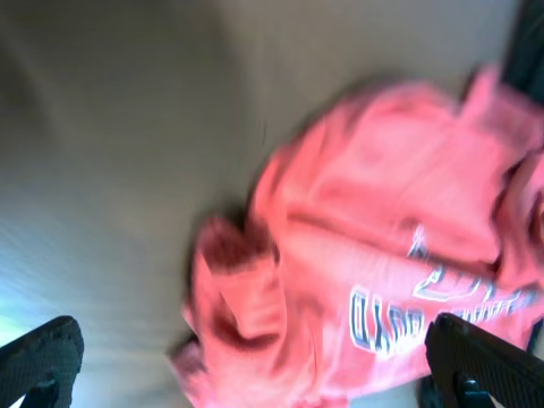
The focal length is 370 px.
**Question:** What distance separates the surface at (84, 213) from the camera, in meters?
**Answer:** Depth: 0.168 m.

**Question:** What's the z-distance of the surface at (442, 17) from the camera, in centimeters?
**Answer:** About 35.7 cm.

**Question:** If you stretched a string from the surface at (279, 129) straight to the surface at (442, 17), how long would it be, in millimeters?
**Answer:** Around 236 mm.

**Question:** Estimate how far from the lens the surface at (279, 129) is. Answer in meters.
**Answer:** Depth: 0.241 m.

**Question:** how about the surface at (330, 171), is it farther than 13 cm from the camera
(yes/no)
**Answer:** Yes

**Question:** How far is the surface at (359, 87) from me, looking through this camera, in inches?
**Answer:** It's roughly 11.4 in from the lens.

